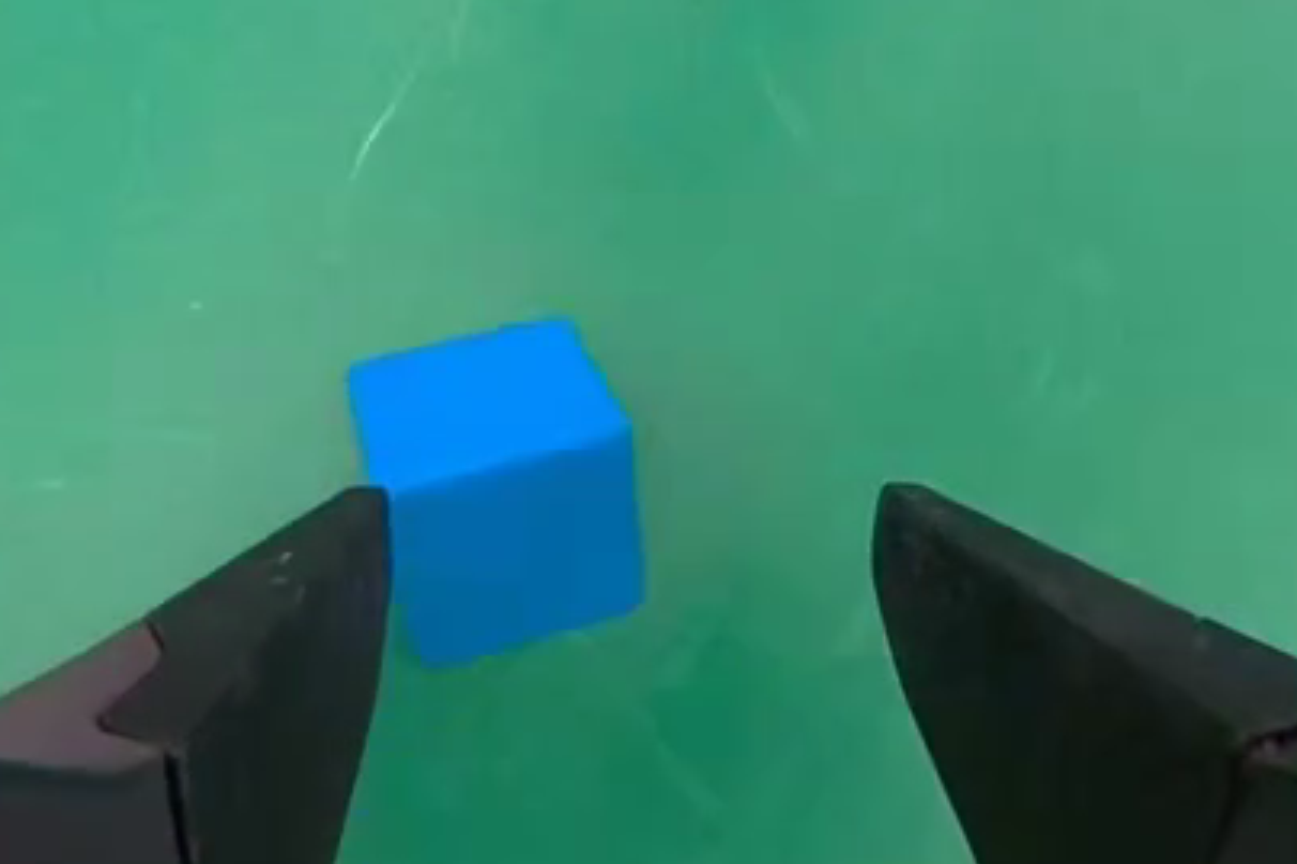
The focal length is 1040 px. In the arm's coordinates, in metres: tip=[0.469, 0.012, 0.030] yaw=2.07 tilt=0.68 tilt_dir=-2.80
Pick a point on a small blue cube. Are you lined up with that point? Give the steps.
Small blue cube: at (499, 489)
Going straight down, the gripper lands at: (605, 568)
Gap right in the image: about -0.013 m
Gap up in the image: about 0.007 m
Image right, in the arm's axes = (cos(yaw), sin(yaw)) = (cos(2.07), sin(2.07)) = (-0.479, 0.878)
Image up, in the arm's axes = (-sin(yaw), cos(yaw)) = (-0.878, -0.479)
Move = gap right * image right + gap up * image up = -0.013 * (-0.479, 0.878) + 0.007 * (-0.878, -0.479) = (0.000, -0.015) m
Goal = tip + move = (0.469, 0.012) + (0.000, -0.015) = (0.469, -0.003) m
Length of the move = sqrt(0.000^2 + (-0.015)^2) = 0.015 m
Lined up (within 0.02 m)? 0.015 < 0.02, so yes
